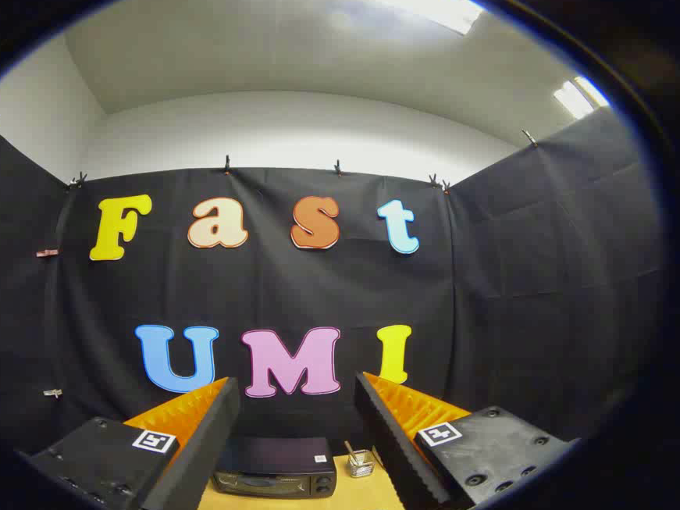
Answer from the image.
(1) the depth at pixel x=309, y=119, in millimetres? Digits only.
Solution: 1363
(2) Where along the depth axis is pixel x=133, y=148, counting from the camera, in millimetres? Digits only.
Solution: 1017
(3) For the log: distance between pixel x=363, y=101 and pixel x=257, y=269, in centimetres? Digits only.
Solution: 169.2
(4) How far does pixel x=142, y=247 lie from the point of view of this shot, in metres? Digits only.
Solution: 0.714
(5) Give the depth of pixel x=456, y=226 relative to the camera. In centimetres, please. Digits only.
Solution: 113.6
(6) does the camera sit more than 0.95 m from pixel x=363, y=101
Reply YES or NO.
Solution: YES
